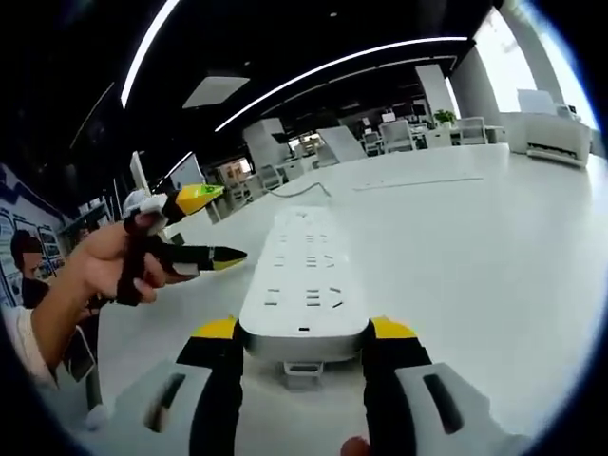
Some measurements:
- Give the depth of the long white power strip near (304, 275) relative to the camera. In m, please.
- 0.13 m.
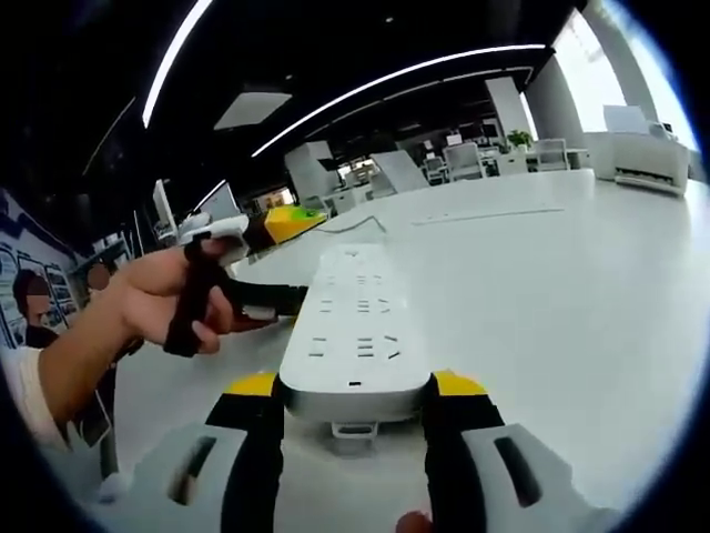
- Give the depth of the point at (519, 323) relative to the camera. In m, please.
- 0.13 m.
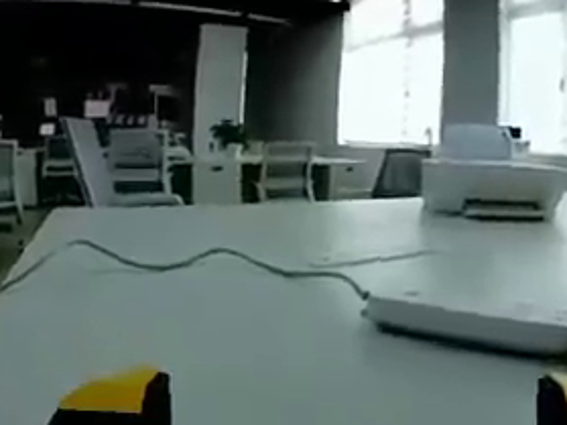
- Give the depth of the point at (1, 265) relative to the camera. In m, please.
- 2.60 m.
